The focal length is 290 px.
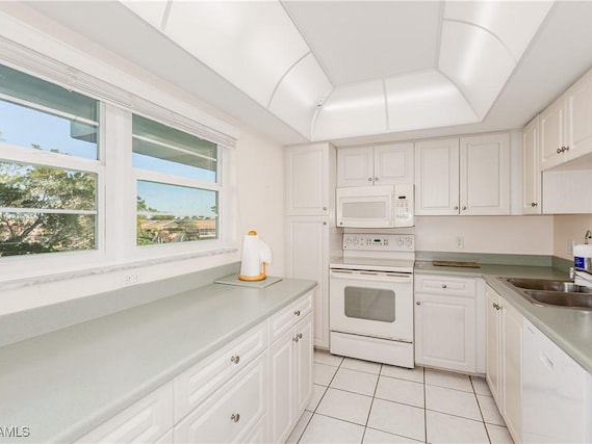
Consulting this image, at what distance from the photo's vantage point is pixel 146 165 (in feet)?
5.39

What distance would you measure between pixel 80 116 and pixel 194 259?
987 mm

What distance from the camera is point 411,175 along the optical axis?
2.88 m

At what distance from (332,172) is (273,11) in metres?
1.66

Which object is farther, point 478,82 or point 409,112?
point 409,112

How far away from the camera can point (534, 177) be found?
2.30 meters

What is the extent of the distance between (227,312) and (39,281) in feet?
2.49

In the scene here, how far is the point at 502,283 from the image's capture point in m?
2.10

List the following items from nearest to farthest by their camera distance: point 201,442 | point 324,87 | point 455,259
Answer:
point 201,442 < point 324,87 < point 455,259

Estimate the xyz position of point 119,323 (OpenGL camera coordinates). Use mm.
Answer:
(-763, -439, -1246)

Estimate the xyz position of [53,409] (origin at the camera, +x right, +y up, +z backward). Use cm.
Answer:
(-59, -45, -70)

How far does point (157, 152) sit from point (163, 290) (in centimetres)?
81

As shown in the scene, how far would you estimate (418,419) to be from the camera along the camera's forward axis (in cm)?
199

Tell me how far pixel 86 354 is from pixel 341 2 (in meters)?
1.95

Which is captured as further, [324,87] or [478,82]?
[324,87]

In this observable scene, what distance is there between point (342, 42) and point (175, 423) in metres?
2.14

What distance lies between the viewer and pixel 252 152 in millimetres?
2535

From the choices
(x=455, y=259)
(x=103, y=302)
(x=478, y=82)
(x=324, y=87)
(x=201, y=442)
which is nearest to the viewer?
(x=201, y=442)

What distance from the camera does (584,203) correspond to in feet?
6.79

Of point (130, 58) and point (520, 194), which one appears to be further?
point (520, 194)

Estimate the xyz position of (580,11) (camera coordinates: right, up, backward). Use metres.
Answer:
(1.08, 0.80, -1.14)

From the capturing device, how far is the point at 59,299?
3.88ft

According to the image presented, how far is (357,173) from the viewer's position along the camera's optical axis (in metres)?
3.07
